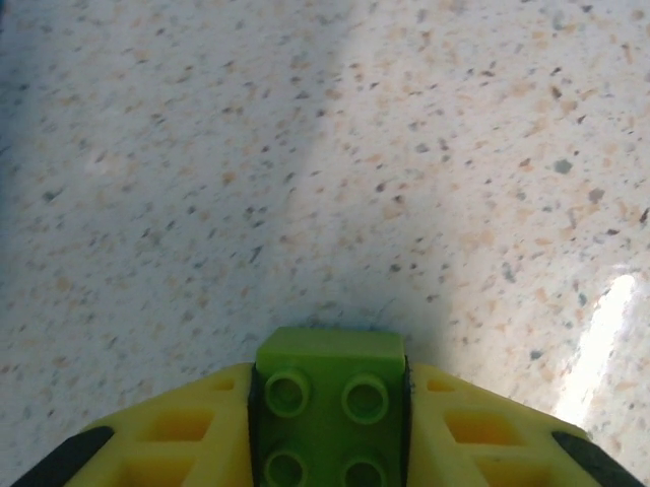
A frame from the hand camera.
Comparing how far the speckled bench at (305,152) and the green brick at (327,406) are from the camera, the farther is the speckled bench.
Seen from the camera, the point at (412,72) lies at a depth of 4 in.
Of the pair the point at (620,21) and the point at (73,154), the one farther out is the point at (73,154).
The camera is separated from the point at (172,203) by 4 in.
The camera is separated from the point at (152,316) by 4 in.
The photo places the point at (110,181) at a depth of 5 in.
